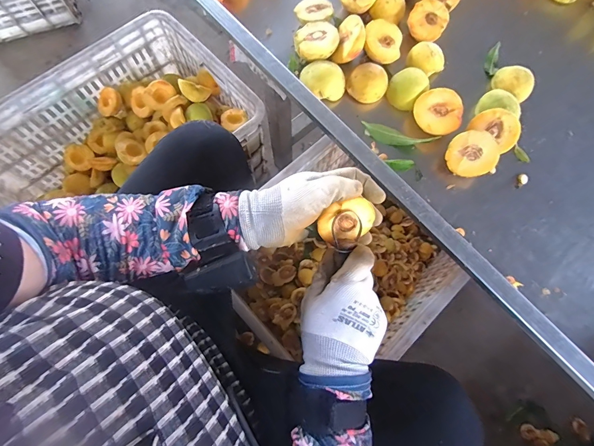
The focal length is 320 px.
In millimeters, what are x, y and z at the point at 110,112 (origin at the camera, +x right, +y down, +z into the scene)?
(-411, -244, 706)

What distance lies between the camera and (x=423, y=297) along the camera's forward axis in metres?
0.59

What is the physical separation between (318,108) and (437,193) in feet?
0.66

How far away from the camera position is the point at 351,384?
0.975 feet

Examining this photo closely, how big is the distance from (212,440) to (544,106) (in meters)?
0.60

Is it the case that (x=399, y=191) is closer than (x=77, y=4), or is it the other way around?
(x=399, y=191)

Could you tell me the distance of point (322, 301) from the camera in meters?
0.32

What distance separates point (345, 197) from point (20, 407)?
0.27 meters

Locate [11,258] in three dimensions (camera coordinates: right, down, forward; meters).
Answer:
(-0.205, 0.025, 0.230)

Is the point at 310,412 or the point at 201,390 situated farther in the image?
the point at 310,412

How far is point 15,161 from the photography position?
680 mm

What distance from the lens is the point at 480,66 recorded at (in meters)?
0.50

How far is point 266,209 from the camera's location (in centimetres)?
30.3

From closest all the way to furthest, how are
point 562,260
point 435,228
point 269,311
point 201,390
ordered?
point 201,390, point 435,228, point 562,260, point 269,311

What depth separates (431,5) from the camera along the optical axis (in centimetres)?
49.0

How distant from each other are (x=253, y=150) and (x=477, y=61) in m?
0.44

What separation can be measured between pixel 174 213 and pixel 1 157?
60.3cm

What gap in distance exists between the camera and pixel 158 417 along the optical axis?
207 mm

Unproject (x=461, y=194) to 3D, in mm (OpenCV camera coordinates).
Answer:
(228, -39, 443)

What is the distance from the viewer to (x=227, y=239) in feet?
1.06

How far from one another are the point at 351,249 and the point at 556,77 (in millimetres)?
469

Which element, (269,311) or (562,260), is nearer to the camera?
(562,260)

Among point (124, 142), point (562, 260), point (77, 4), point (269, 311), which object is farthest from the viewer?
point (77, 4)
